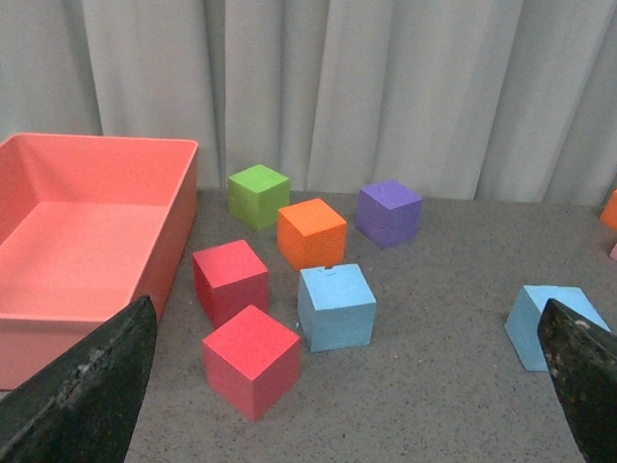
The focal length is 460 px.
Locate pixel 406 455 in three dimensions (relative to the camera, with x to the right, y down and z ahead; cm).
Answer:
(7.9, 18.1, 37.0)

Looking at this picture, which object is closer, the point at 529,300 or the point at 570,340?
the point at 570,340

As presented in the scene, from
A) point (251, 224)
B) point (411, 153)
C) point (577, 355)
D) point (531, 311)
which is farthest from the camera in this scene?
point (411, 153)

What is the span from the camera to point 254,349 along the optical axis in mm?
377

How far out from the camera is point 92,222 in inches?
24.40

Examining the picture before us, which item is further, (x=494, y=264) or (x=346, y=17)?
(x=494, y=264)

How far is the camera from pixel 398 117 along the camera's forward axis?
0.670 metres

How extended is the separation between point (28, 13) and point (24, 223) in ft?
0.889

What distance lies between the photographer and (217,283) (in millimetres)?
441

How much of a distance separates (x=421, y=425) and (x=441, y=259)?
0.258 metres

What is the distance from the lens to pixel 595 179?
2.399 feet

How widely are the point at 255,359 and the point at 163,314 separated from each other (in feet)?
0.531

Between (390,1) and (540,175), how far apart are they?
35.5cm

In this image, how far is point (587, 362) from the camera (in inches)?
3.33

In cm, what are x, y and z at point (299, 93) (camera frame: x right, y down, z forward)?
(-1.3, -19.6, 65.2)

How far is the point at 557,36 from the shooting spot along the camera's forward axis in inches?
23.75

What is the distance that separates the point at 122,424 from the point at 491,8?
2.071ft

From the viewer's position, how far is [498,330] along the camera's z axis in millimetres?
497

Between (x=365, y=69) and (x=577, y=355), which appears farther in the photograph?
(x=365, y=69)

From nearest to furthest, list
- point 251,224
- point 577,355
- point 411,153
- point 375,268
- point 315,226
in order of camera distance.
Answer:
1. point 577,355
2. point 315,226
3. point 375,268
4. point 251,224
5. point 411,153

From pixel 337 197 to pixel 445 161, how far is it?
6.78 inches

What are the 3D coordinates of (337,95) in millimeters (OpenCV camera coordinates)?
(39, -184, 623)

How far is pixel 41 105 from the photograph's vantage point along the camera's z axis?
2.096 ft
